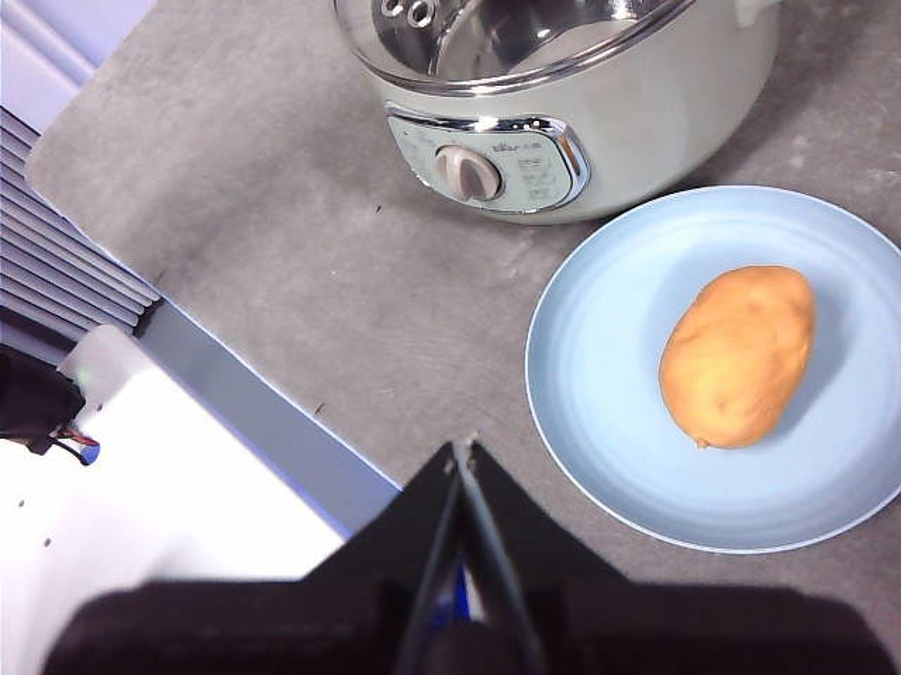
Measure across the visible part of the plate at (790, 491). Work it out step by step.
Actual size ≈ 19.8 cm
Edges: (713, 187), (713, 550)
Size in pixels = 550 - 187 = 363 px
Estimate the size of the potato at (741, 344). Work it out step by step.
Actual size ≈ 9.1 cm
Edges: (694, 439), (781, 267)
Size in pixels = sqrt((781 - 694)^2 + (439 - 267)^2) = 193 px
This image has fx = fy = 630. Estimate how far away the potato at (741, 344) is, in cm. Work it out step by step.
Distance from the camera = focal length * actual size / size in pixels = 630 * 9.1 / 193 = 29.7 cm
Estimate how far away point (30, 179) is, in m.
0.697
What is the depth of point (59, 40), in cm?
127.6
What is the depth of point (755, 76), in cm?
35.2
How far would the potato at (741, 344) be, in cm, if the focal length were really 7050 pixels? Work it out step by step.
Distance from the camera = focal length * actual size / size in pixels = 7050 * 9.1 / 193 = 332.4 cm
